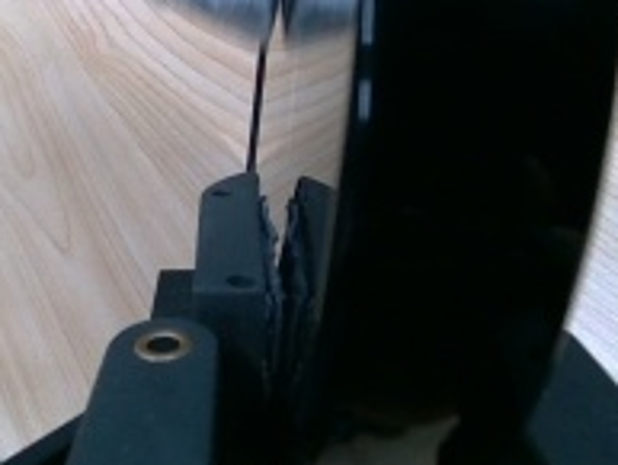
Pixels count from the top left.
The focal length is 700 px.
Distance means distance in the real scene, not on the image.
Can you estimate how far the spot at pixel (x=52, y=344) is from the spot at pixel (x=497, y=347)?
221 mm

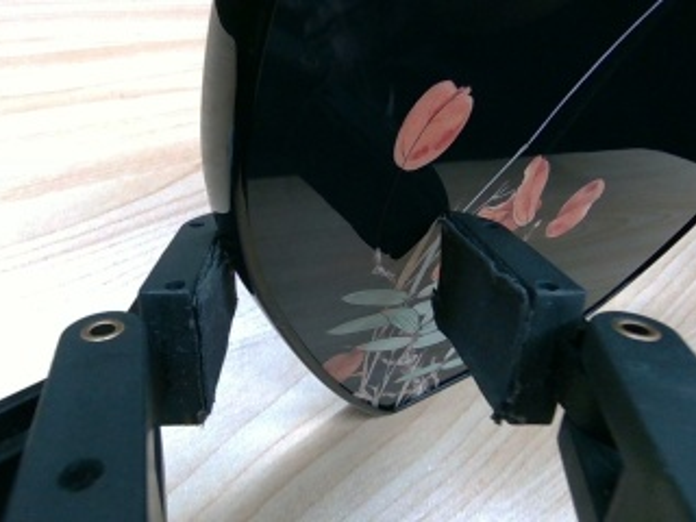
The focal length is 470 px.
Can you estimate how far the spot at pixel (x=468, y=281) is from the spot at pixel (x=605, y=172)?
50 mm

